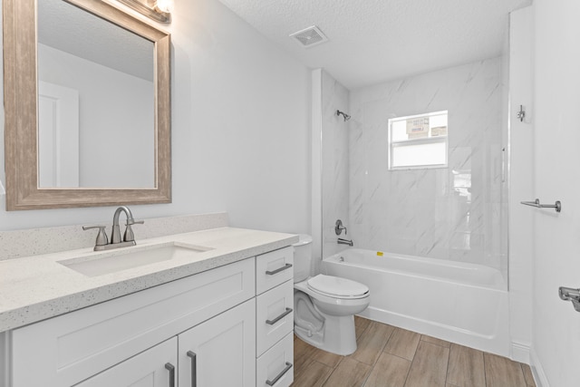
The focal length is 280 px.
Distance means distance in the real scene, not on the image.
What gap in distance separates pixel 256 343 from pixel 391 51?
8.25 ft

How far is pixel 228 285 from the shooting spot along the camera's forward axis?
42.9 inches

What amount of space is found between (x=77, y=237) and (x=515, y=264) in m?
2.56

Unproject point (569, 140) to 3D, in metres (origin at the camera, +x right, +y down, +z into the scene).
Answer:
(1.15, -0.22, 1.15)

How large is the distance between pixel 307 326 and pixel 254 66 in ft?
6.78

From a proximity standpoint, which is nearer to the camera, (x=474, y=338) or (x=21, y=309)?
(x=21, y=309)

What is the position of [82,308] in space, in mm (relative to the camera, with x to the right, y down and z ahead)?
(-509, 282, 683)

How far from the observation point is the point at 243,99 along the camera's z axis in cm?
203

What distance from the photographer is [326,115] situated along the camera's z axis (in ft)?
9.64

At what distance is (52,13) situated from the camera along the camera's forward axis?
1.14 m

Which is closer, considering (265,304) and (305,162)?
(265,304)

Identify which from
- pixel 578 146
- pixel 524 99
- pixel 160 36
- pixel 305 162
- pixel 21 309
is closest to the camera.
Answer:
pixel 21 309

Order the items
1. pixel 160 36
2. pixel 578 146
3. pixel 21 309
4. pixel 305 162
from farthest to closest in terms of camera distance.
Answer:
pixel 305 162 → pixel 160 36 → pixel 578 146 → pixel 21 309

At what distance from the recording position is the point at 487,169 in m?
2.67

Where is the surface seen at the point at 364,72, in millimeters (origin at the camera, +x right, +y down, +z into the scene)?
(782, -1271, 2920)

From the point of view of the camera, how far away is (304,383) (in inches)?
65.0

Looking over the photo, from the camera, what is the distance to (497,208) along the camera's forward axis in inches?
102

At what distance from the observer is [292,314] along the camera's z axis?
4.83 ft

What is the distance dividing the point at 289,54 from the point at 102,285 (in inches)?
95.5

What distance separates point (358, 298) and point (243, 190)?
3.64 ft

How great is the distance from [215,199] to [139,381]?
1130 millimetres

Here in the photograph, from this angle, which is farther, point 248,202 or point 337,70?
point 337,70

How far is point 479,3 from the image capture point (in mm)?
1834
